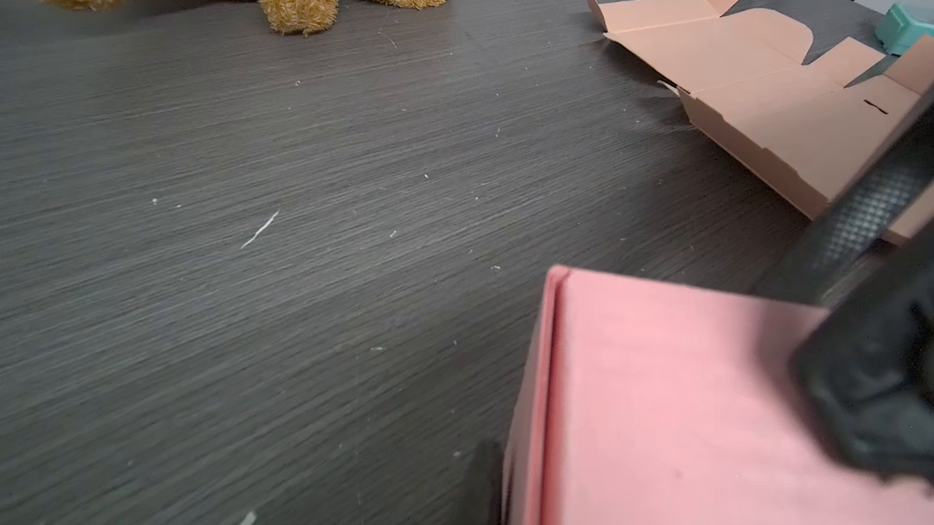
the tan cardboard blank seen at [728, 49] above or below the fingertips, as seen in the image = above
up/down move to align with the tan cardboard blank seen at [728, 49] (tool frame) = up by 6.2 centimeters
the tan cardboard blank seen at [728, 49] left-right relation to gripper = right
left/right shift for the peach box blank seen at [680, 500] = right by 2.2 centimeters
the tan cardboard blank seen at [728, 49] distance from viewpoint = 36.6 centimeters
